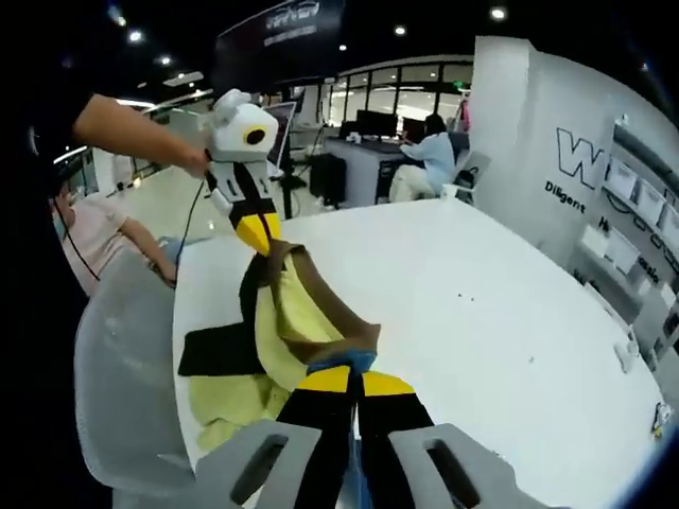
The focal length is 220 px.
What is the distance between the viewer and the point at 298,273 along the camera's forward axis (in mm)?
181

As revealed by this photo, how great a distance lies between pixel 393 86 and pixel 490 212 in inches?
127.44

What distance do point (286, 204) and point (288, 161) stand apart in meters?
0.199

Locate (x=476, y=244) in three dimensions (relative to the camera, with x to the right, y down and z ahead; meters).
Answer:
(0.415, -0.070, 0.663)

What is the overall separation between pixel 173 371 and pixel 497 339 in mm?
609

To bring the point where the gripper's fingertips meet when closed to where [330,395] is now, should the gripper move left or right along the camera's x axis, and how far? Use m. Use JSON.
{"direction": "left", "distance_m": 0.020}

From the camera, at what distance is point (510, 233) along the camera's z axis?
78.1 cm

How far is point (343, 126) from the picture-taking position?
249.4 centimetres

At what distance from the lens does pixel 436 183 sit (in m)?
1.838

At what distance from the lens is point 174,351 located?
28.9cm

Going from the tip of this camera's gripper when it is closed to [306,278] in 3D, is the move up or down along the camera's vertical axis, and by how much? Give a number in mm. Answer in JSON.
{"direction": "up", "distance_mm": 45}

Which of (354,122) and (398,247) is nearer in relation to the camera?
(398,247)

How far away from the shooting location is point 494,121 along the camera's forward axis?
1658mm

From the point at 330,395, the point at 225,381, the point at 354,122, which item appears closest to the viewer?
the point at 330,395

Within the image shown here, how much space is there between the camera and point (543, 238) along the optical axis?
1759mm

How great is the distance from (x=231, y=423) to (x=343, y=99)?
6.159m

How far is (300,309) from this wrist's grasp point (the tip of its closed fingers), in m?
0.064

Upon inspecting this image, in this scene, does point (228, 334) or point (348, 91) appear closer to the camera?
point (228, 334)

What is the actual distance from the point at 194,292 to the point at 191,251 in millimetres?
181

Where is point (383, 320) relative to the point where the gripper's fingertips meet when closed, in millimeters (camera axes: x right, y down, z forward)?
(47, 46, 272)

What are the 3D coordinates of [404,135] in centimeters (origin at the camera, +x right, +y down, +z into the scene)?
(88.9, -219.1, 324.8)

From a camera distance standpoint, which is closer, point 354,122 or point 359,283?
point 359,283

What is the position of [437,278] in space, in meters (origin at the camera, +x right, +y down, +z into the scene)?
(0.204, 0.031, 0.508)

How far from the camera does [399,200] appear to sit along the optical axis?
7.066 feet

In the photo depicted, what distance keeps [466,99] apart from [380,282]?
8.606 ft

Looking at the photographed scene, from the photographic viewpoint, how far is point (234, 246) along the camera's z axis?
1.795ft

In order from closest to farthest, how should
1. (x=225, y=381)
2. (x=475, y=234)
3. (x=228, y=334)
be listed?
(x=225, y=381) → (x=228, y=334) → (x=475, y=234)
